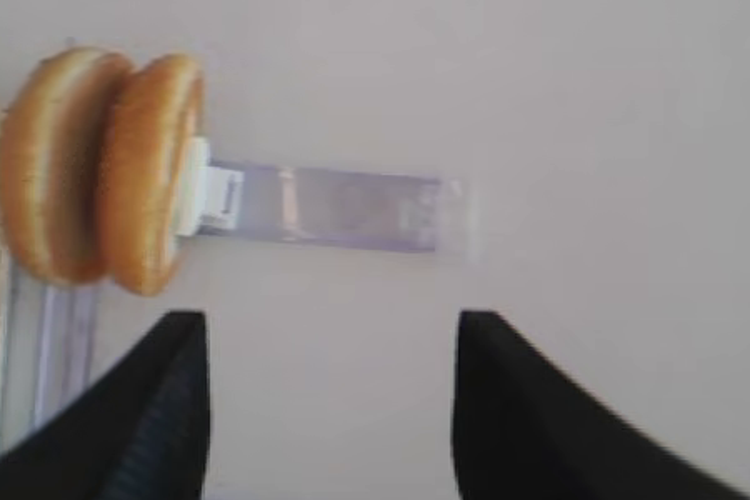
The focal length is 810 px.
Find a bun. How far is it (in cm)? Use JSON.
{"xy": [49, 144], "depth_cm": 27.3}
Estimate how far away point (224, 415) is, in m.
0.352
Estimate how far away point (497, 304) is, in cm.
34.8
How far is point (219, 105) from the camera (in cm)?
36.2
